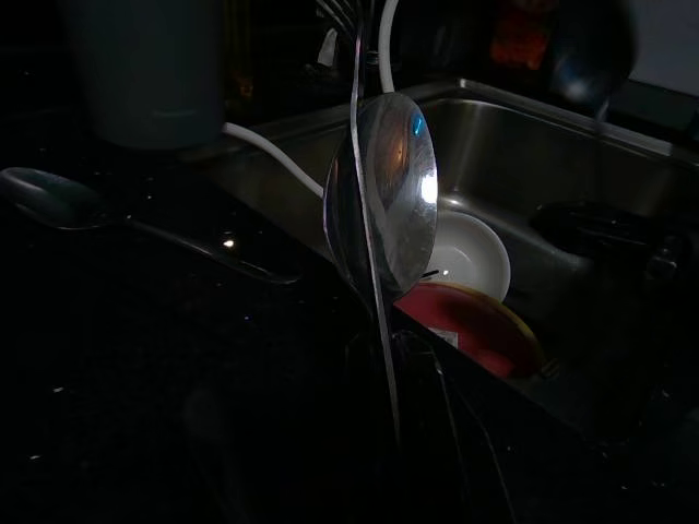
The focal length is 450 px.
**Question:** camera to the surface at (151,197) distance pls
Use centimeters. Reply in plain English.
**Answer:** In this image, the depth of the surface at (151,197) is roughly 30.2 centimeters.

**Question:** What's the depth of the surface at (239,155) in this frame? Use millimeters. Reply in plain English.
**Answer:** Seen from the camera, the surface at (239,155) lies at a depth of 426 millimeters.

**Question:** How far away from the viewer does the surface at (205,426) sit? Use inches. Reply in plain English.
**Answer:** The z-distance from the camera to the surface at (205,426) is 6.7 inches.

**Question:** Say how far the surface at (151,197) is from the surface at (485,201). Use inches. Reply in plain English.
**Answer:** The surface at (151,197) and the surface at (485,201) are 20.7 inches apart.

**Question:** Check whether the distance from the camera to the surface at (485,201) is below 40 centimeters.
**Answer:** No.

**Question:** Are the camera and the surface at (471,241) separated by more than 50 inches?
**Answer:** No.

